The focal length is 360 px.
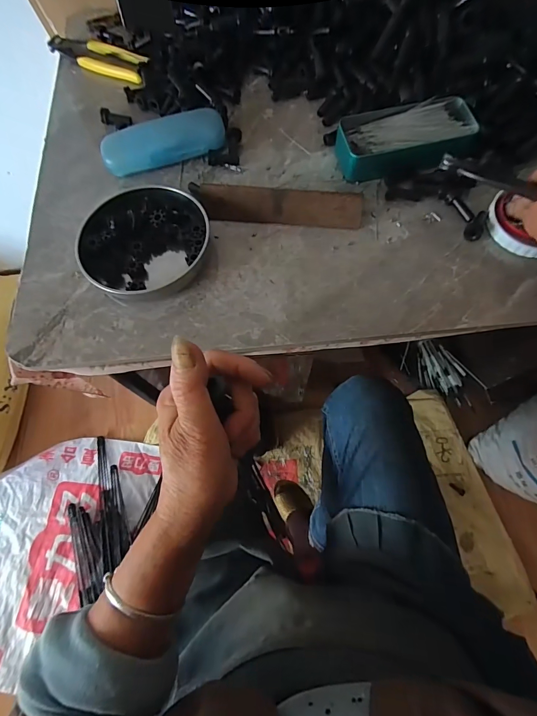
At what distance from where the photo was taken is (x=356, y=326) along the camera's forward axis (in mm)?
366

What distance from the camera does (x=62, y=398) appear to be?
1175mm

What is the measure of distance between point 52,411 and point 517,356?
1340mm

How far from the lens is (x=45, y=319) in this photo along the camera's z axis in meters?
0.381

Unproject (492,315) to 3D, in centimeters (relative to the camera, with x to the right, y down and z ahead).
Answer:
(23.2, -4.4, 37.2)

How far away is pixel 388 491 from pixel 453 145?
1.411 ft

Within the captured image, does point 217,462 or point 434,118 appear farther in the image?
point 434,118

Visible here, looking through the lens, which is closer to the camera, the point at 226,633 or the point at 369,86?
the point at 226,633

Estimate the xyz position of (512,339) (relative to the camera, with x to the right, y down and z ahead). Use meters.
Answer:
(0.545, -0.042, 0.801)

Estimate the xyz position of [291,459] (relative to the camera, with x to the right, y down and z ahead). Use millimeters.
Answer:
(68, 306, 1081)

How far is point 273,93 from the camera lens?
1.634ft

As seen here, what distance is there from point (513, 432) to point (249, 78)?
3.316 feet

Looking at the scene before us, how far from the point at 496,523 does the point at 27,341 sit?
118.4 centimetres

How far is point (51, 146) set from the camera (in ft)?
1.582

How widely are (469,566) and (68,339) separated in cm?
116.2

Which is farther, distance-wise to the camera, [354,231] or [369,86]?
[369,86]

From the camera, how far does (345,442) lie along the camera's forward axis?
53.2cm

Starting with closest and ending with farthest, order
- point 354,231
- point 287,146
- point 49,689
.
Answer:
point 49,689, point 354,231, point 287,146

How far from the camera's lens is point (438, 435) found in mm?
1091

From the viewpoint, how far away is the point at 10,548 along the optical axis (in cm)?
104.7

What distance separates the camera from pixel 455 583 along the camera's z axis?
41.0 cm

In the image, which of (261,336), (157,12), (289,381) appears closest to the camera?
(261,336)

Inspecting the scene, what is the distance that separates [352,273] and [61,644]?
0.390 meters
